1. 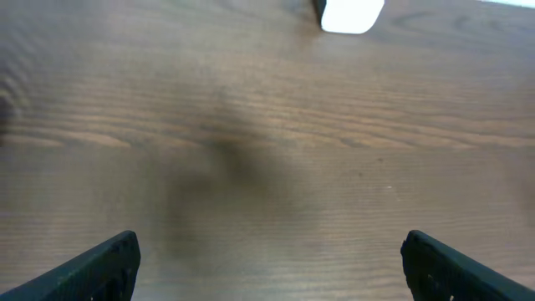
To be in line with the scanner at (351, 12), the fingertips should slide 118 mm right.
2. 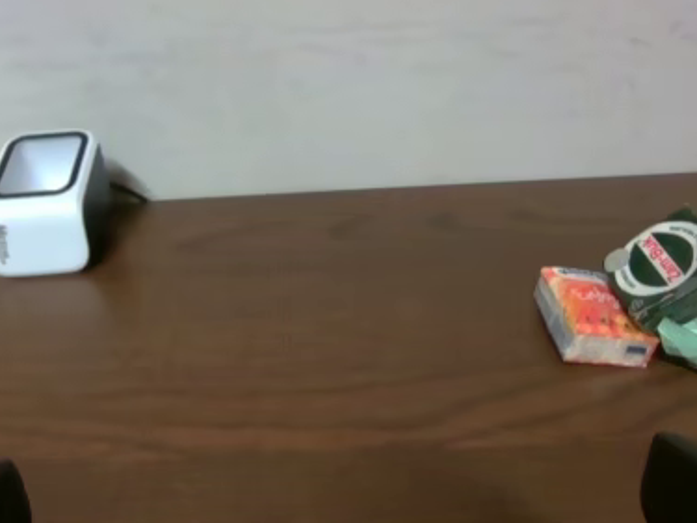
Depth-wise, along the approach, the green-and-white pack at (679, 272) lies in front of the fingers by 243 mm.
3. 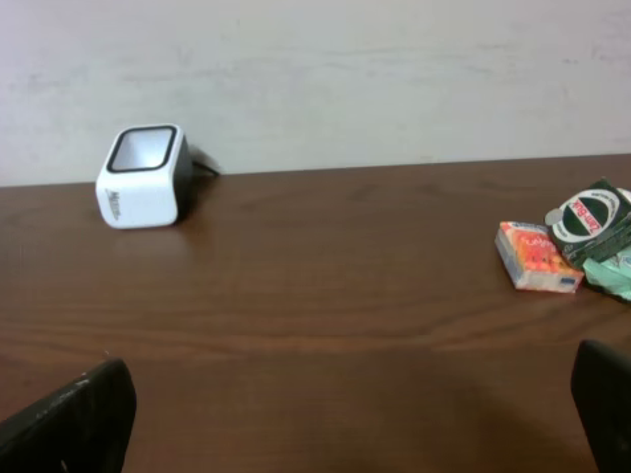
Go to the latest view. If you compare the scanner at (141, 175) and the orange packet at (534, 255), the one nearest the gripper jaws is the orange packet.
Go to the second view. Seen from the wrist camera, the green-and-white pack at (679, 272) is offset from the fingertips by 203 mm right.
